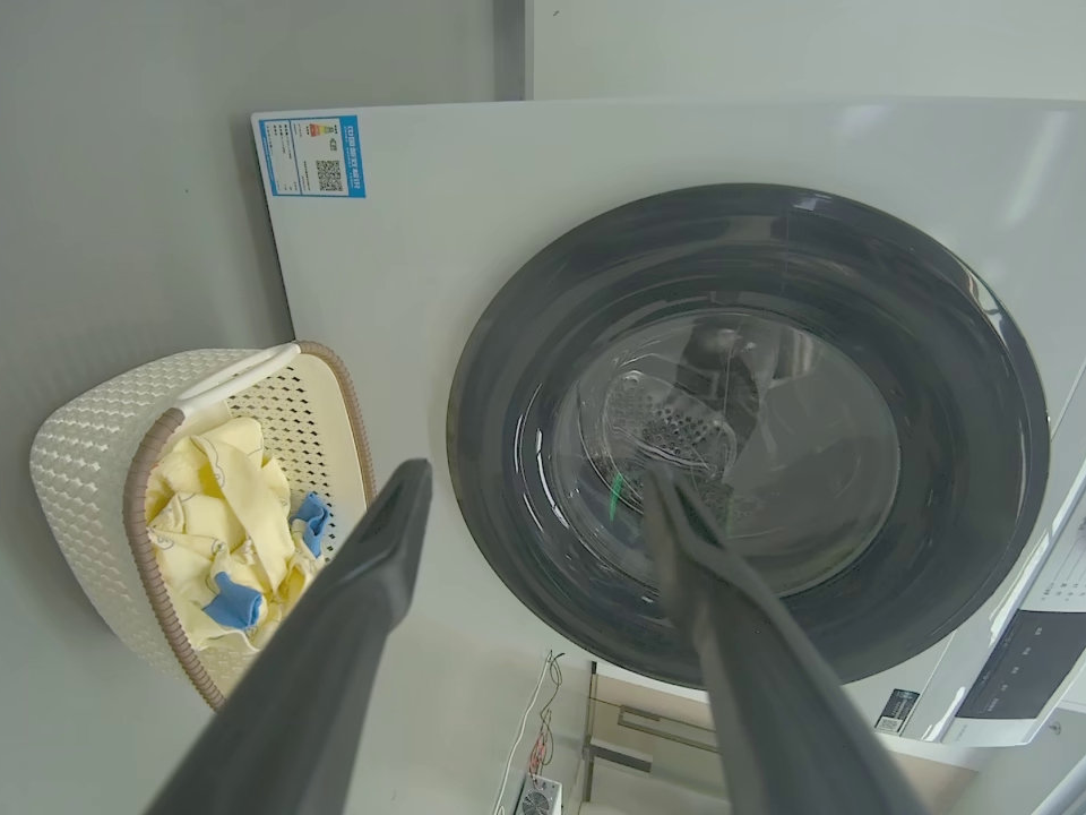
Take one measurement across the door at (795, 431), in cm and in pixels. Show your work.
Physical span ≈ 47.4 cm
Edges: (447, 446), (1045, 421)
Span in the image = √((1045 - 447)² + (446 - 421)²) = 599 px
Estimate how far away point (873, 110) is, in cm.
35.8
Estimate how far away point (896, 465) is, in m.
0.454
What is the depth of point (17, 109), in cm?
36.7
